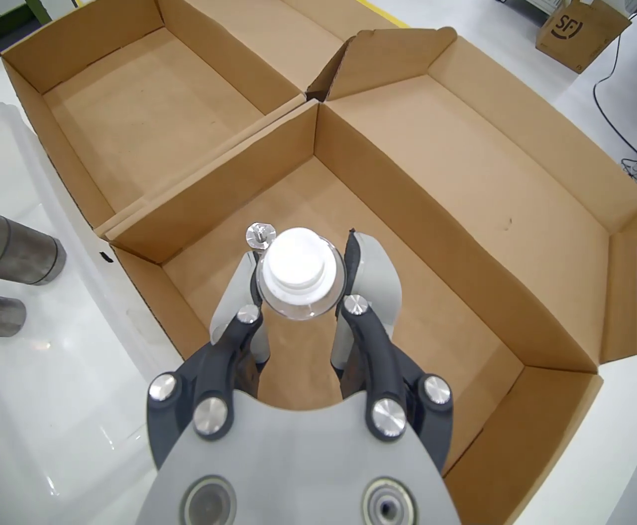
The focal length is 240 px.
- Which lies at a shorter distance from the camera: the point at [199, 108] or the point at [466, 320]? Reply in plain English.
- Between the point at [199, 108] and the point at [466, 320], the one closer to the camera is the point at [466, 320].
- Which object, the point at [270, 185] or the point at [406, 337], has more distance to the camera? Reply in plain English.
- Between the point at [270, 185] and the point at [406, 337], the greater distance from the camera belongs to the point at [270, 185].
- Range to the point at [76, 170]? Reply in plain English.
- The camera is separated from the point at [76, 170] by 22.5 centimetres.
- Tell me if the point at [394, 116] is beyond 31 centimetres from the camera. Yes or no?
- no
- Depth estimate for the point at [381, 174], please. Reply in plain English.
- The distance from the camera to the point at [381, 174] is 21.2 centimetres.
